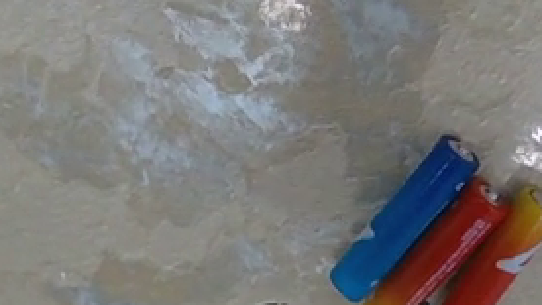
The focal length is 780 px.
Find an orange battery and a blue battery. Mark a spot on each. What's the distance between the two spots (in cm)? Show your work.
Orange battery: pixel (476, 215), depth ≈ 16.3 cm
Blue battery: pixel (450, 166), depth ≈ 15.9 cm
Difference across the image ≈ 1.2 cm
Depth difference = 16.3 - 15.9 = 0.4 cm
Distance = √(difference across the image² + depth difference²) = √(1.2² + 0.4²) = 1.3 cm
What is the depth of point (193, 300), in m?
0.192
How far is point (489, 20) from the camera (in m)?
0.150
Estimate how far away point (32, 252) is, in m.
0.189
